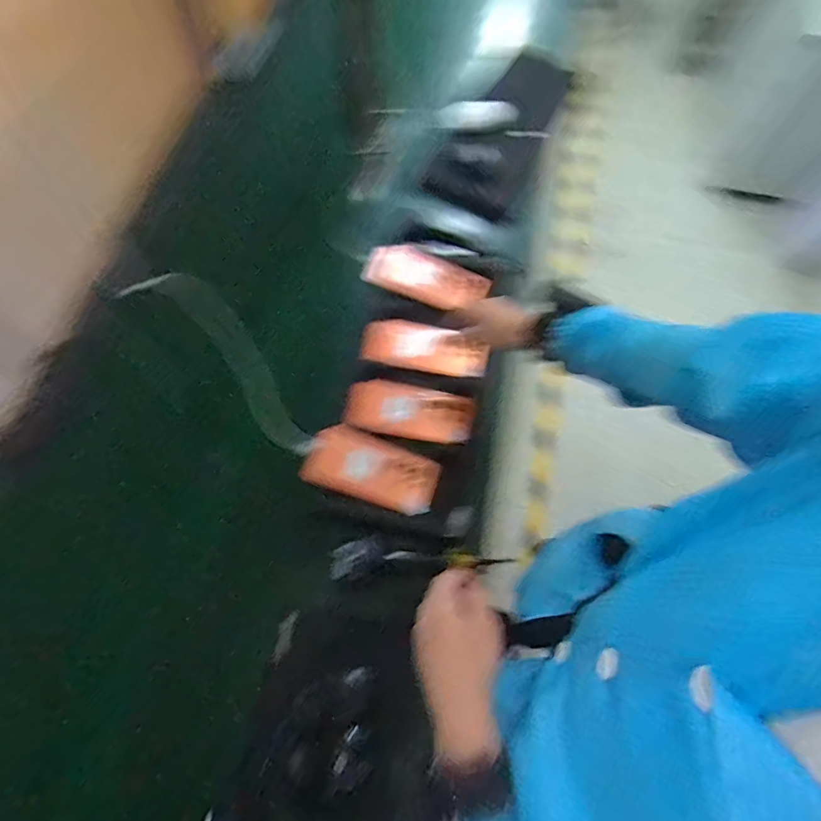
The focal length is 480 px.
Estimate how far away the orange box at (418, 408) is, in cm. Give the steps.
Endpoints: (346, 399), (473, 424)
Physical size ≈ 20.0 cm
Size in the image = √((473 - 346)² + (424 - 399)²) = 129 px
Depth = focal length × physical size / size in the image = 480 × 20.0 / 129 = 74.4 cm
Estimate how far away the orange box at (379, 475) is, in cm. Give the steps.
Endpoints: (310, 448), (435, 491)
Physical size ≈ 19.2 cm
Size in the image = √((435 - 310)² + (491 - 448)²) = 132 px
Depth = focal length × physical size / size in the image = 480 × 19.2 / 132 = 69.8 cm
